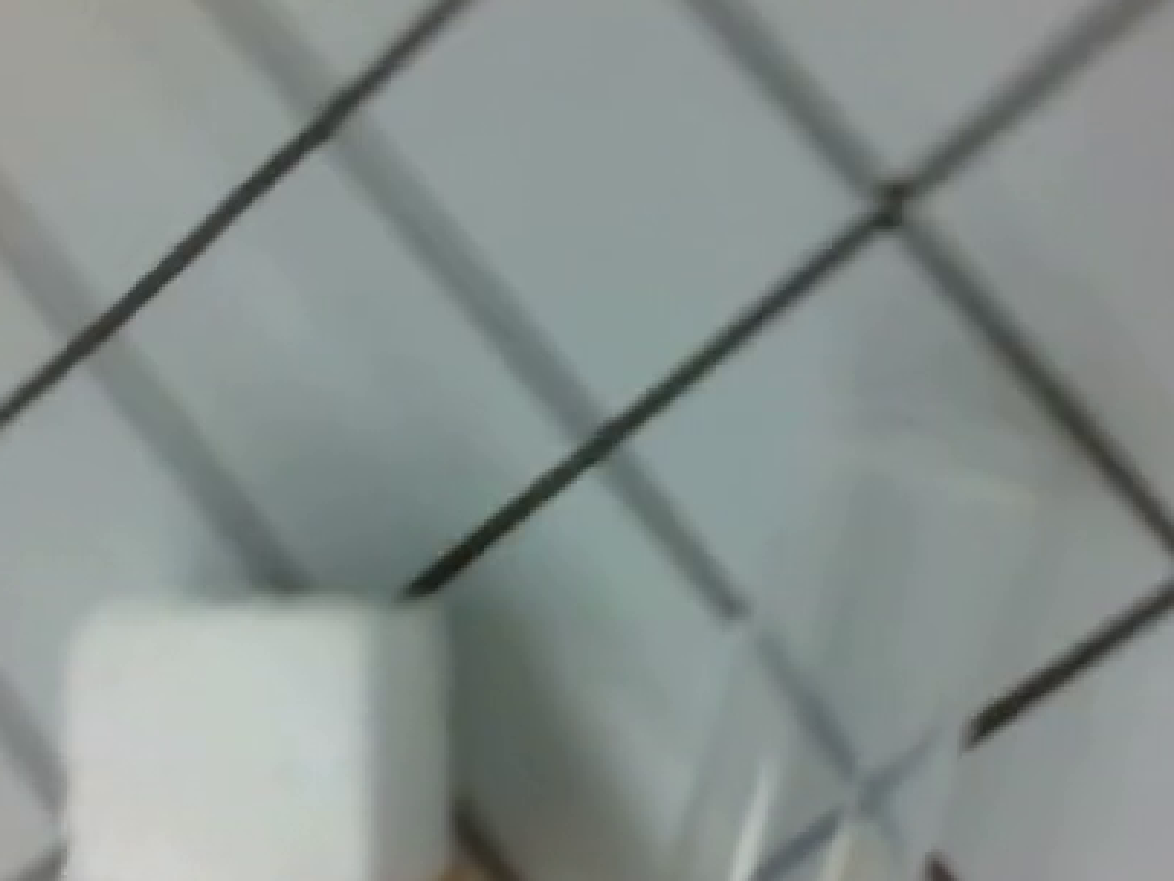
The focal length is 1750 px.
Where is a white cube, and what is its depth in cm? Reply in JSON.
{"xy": [256, 746], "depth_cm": 19.7}
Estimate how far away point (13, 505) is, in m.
0.234
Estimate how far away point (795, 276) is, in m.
0.210
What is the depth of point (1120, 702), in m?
0.203
